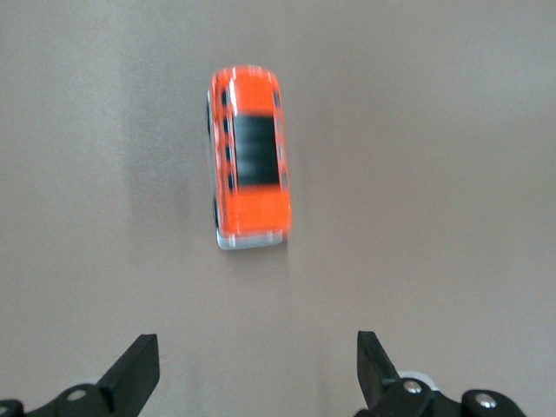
**Ignore everything else; how wide is the orange bus @ column 244, row 104? Give it in metres. Use a full sentence.**
To grasp the orange bus @ column 244, row 104, the gripper must open about 0.050 m.

**Quick question, how long is the orange bus @ column 244, row 104? Give it in metres. Use a full sentence.**
End to end, the orange bus @ column 244, row 104 spans about 0.126 m.

**How far away does the orange bus @ column 244, row 104 sit from the point where this was shot? Give it in metres. Use a full sentence.**
The distance between the lens and the orange bus @ column 244, row 104 is 0.221 m.

